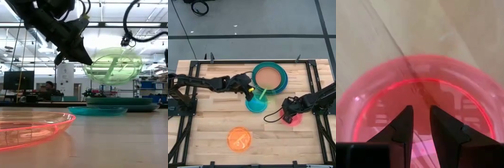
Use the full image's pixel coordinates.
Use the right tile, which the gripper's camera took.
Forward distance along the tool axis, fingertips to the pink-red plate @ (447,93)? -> Around 2.7 centimeters
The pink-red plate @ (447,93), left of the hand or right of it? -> Right
